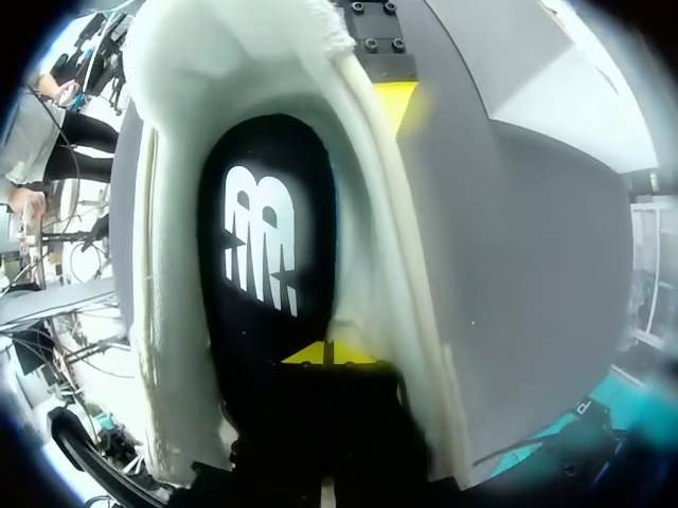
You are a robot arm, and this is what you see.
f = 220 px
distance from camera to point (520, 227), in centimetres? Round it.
11 cm
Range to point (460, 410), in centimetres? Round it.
12 cm
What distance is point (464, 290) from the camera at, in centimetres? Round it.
12 cm
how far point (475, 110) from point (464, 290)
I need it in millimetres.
123 mm
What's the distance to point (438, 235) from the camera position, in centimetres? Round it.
12 cm
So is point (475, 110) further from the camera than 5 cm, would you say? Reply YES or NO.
YES
